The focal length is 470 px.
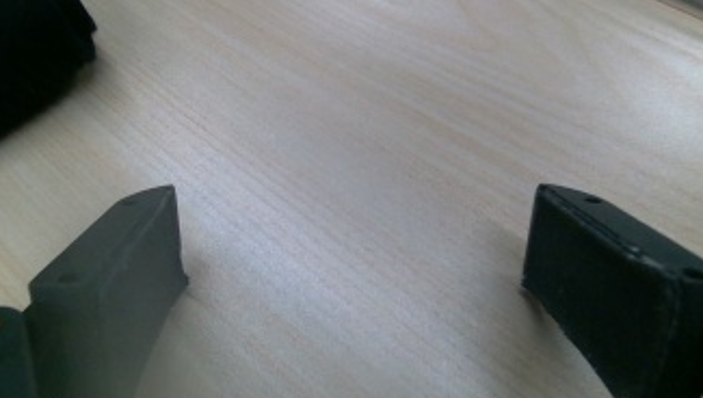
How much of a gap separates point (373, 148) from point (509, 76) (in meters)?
0.05

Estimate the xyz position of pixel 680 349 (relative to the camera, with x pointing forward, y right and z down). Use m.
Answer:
(0.065, 0.043, 0.020)

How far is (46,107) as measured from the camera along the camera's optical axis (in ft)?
0.40

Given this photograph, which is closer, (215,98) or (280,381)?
(280,381)

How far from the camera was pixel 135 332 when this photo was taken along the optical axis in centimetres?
6.3

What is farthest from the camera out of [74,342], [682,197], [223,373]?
[682,197]

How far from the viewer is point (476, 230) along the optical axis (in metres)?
0.11

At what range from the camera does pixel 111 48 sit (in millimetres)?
132

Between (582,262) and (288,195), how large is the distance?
64 millimetres

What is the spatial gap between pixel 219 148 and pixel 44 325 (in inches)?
2.84

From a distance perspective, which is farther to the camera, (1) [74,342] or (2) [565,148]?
(2) [565,148]

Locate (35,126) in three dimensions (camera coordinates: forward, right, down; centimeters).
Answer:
(11.8, -8.5, -1.9)

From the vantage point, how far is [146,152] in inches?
4.60

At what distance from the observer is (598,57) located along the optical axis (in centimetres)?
14.0

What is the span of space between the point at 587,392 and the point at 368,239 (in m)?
0.05

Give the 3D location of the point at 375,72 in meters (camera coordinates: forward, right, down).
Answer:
(0.133, 0.006, -0.036)

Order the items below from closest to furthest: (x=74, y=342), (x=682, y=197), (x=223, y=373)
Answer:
(x=74, y=342), (x=223, y=373), (x=682, y=197)

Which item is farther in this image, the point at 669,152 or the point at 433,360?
the point at 669,152

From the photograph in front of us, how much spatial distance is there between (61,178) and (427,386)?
3.88 inches

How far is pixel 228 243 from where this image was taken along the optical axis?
10.7 centimetres

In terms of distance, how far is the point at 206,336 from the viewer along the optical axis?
0.321 feet

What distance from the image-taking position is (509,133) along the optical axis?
12.6cm
